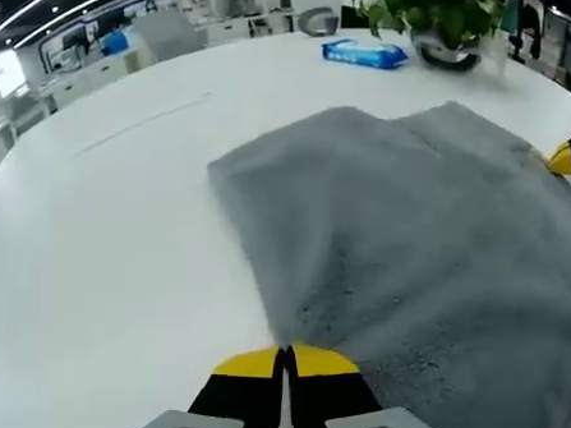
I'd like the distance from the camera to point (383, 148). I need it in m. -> Roughly 0.213 m from the viewpoint.
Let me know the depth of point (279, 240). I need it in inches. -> 6.4 in or so.
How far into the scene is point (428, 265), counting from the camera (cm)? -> 13.4 cm.
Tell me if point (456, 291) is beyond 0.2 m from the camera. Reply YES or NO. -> NO
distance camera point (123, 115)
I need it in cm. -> Somewhere near 41.5 cm.
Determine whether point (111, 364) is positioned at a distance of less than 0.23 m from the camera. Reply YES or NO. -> YES
